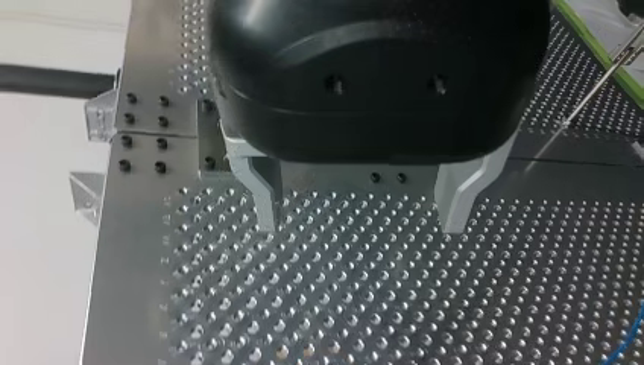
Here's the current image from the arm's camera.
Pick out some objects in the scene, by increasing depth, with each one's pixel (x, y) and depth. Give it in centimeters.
- black bolt: [207, 105], 47.7 cm
- black tube: [12, 78], 48.3 cm
- thin metal rod: [628, 50], 57.7 cm

